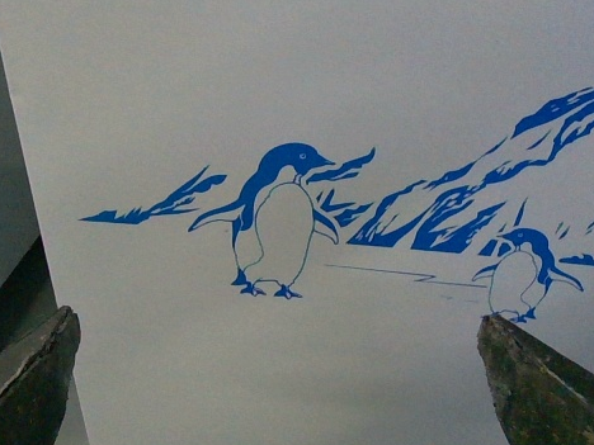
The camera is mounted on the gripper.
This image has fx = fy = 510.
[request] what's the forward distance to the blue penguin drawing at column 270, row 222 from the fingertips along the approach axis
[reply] ~0.232 metres.
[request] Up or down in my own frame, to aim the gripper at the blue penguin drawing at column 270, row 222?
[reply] Down.
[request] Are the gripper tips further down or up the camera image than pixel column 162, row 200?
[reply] Down.
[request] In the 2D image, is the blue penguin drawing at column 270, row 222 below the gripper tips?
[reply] No.
